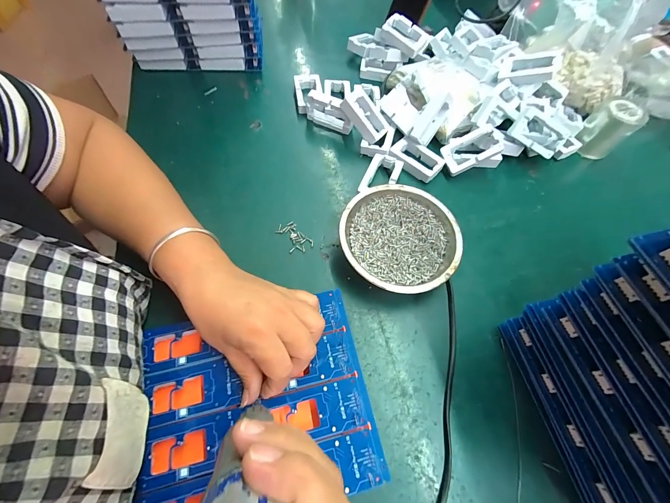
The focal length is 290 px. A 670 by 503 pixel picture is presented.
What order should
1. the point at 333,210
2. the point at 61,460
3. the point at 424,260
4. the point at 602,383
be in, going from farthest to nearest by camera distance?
the point at 333,210 > the point at 424,260 > the point at 602,383 > the point at 61,460

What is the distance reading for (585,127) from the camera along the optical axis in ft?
1.35

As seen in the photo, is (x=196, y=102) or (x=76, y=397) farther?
(x=196, y=102)

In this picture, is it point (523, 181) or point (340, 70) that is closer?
point (523, 181)

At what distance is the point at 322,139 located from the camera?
0.42m

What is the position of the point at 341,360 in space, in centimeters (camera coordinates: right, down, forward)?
(0.6, 9.8, 26.7)

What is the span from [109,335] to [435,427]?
0.886 ft

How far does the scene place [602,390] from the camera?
0.21m

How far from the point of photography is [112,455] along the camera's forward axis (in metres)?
0.17

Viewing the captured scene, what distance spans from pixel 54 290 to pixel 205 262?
0.09m

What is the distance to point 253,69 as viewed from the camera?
0.47m

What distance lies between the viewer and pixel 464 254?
34.0 cm

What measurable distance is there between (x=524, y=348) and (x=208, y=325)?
0.935 ft

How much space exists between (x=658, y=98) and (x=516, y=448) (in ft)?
1.83

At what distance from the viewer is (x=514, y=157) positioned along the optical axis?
0.41m

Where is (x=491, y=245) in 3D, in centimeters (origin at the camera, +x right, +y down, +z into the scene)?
(18.7, -0.7, 35.3)

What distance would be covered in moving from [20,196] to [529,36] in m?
0.67

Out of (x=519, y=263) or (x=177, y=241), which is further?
(x=519, y=263)

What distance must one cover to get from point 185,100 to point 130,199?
25.3 centimetres

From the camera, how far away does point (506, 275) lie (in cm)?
33.5

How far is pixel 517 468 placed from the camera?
0.831 ft

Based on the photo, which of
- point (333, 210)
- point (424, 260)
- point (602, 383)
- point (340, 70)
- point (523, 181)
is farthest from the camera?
point (340, 70)

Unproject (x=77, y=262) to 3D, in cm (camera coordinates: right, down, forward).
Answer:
(-17.6, 0.7, 20.1)
